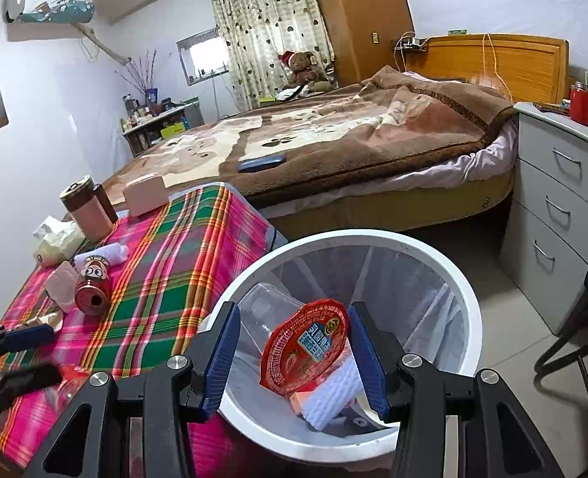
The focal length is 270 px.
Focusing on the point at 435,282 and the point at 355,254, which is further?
the point at 355,254

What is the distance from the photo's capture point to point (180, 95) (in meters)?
2.353

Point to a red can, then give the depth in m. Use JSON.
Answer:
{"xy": [92, 292], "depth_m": 0.275}

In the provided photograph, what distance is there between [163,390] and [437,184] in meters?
0.722

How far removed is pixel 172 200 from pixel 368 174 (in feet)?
1.478

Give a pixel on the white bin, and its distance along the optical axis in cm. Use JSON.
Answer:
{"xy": [473, 303], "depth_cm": 18.5}

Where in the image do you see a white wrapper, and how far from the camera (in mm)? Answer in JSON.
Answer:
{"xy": [59, 285], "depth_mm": 295}

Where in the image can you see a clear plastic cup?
[259,312]

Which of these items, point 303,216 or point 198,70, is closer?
point 303,216

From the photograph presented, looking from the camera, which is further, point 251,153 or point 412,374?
point 251,153

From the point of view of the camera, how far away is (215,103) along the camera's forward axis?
2443 mm

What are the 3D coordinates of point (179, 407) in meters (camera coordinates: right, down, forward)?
(-0.031, 0.045, 0.059)

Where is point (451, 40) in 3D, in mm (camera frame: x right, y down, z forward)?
(882, -1107, 1033)

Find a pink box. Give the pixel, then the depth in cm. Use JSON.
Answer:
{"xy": [146, 194], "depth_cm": 50.3}

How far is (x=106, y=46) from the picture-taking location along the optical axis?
1.695 m

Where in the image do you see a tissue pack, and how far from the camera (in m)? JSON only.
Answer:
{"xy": [57, 241], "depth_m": 0.437}

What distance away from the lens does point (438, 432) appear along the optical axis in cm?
4.7

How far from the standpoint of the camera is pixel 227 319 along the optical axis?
10.5 centimetres

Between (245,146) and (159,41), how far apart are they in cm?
222.3

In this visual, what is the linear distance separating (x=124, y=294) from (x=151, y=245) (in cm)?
11.0

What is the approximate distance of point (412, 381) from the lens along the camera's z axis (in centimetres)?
6.9

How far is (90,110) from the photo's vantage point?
1.638m

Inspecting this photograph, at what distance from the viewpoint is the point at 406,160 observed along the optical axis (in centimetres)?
62.8
